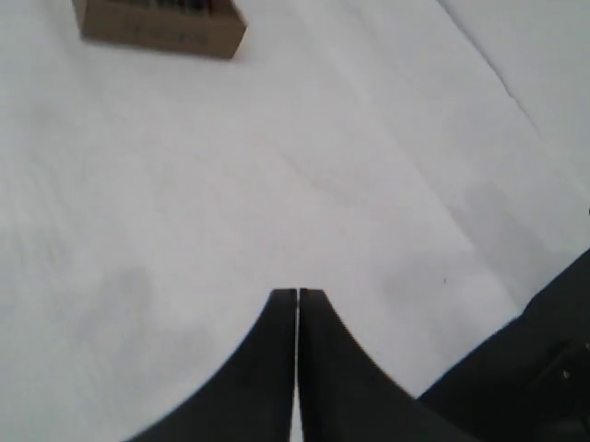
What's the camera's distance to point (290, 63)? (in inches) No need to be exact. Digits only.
19

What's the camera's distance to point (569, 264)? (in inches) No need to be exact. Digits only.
22

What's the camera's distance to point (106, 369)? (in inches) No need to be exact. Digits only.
10

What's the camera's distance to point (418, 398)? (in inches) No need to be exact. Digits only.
14

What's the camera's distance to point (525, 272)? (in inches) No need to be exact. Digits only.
20

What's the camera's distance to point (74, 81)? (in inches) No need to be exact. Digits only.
14

